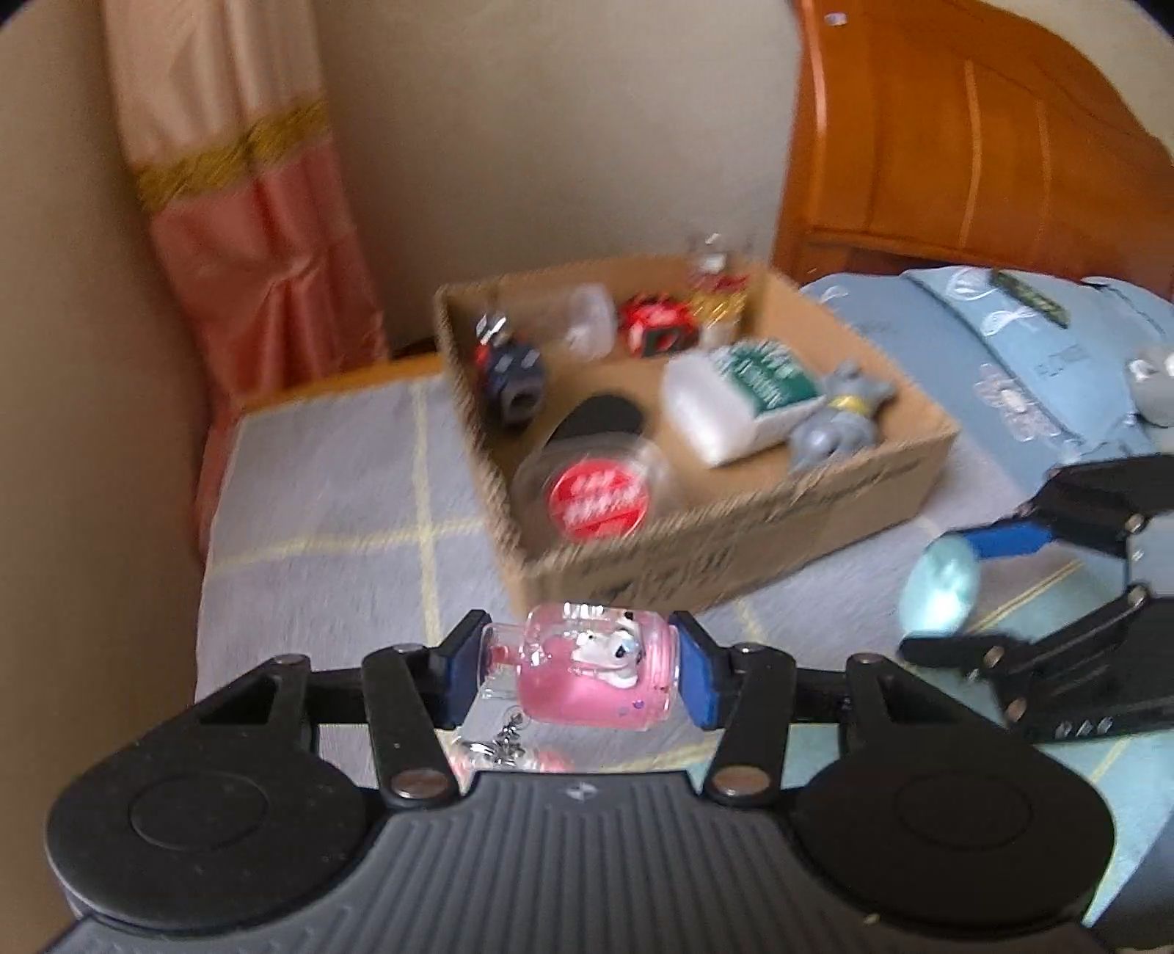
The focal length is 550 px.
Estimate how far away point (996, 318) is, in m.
0.618
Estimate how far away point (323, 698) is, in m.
0.089
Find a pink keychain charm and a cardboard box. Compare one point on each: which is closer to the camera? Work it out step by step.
Pink keychain charm: at (580, 664), depth ≈ 12.7 cm
Cardboard box: at (756, 521), depth ≈ 22.1 cm
Compare the depths: 12.7 < 22.1
Answer: pink keychain charm
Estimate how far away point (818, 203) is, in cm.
68.5
